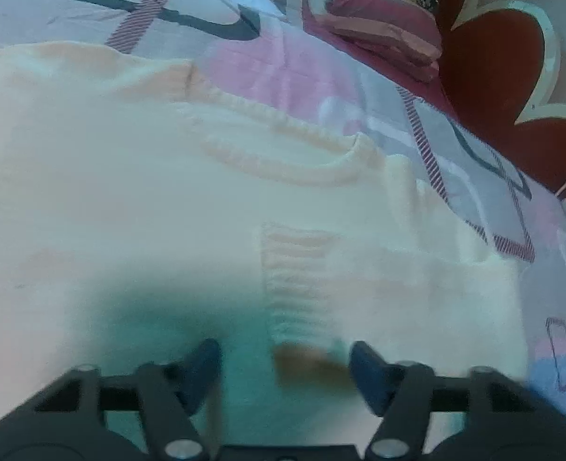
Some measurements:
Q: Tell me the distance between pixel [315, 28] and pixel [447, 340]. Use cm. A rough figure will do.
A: 117
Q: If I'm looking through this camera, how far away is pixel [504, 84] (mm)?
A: 1067
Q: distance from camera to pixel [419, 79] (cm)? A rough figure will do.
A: 124
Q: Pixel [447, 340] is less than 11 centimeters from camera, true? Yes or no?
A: no
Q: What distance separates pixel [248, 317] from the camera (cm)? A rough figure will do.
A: 17
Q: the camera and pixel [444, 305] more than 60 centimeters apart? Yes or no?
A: no
